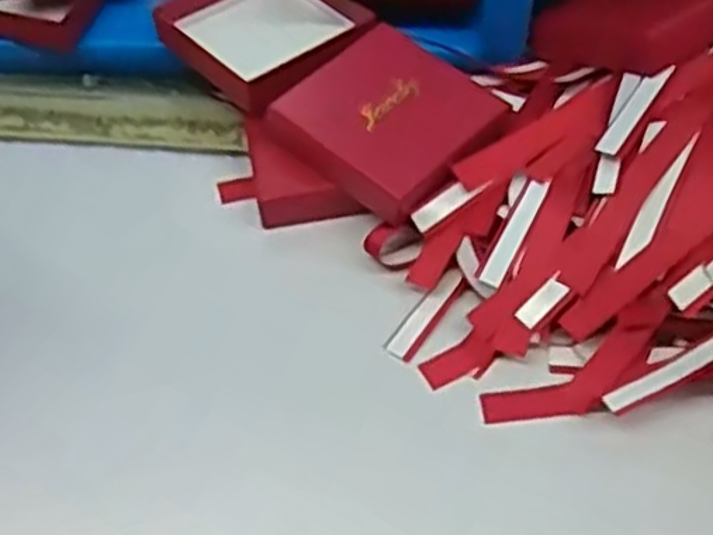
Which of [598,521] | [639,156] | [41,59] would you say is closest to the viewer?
[598,521]

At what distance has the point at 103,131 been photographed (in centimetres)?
52.9

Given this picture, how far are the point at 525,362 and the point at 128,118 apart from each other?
0.27 m

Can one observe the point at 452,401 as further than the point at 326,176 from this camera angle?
No

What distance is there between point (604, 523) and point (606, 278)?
0.11 meters

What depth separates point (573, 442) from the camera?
39.9 cm

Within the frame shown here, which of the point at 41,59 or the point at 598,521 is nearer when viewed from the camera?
the point at 598,521

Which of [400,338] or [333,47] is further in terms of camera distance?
[333,47]

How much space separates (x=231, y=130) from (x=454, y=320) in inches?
7.14

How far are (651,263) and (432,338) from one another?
0.11 m

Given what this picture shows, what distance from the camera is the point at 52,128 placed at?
0.53 meters

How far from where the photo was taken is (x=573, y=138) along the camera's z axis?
1.519 ft

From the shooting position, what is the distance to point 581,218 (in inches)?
17.04

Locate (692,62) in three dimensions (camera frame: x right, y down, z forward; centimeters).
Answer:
(16.9, -10.3, 45.7)

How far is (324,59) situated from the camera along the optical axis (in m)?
0.48

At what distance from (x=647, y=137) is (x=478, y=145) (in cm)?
8.2

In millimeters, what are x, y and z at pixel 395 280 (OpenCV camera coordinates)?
(20, 7, 453)

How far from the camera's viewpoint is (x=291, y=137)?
18.52 inches

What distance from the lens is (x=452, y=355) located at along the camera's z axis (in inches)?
16.90

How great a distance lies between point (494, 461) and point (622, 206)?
0.13 m

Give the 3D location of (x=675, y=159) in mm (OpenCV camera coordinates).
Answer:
(150, -51, 425)

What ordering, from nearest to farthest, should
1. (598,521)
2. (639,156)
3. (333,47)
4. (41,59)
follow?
1. (598,521)
2. (639,156)
3. (333,47)
4. (41,59)

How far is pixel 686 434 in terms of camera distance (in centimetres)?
40.2
